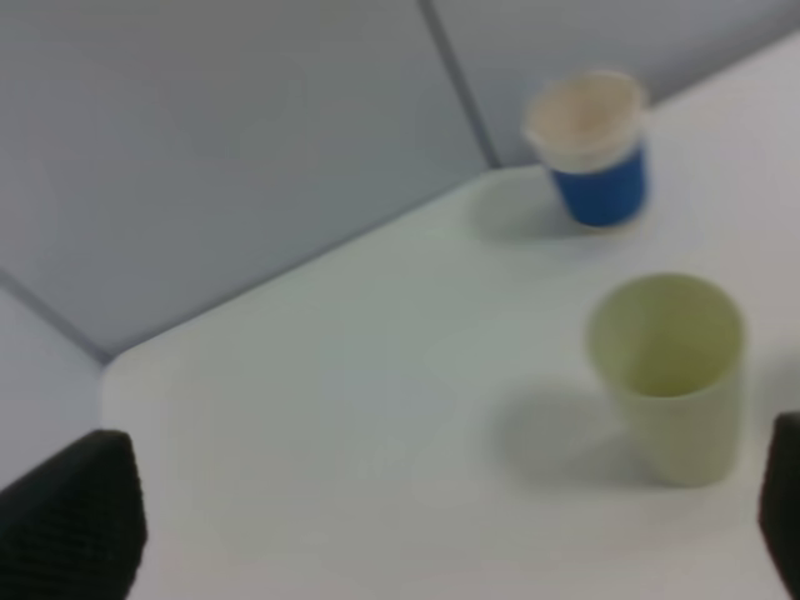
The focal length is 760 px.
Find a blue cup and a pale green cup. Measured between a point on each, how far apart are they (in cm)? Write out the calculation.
Blue cup: pixel (595, 150), depth: about 47.0 cm
Pale green cup: pixel (668, 374), depth: about 37.8 cm
Difference in the image plane: about 13.0 cm
Depth difference = 47.0 - 37.8 = 9.2 cm
Total distance = sqrt(difference in the image plane^2 + depth difference^2) = sqrt(13.0^2 + 9.2^2) = 15.9 cm
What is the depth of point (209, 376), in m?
0.579
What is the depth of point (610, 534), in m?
0.394
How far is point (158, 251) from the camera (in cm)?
61.0
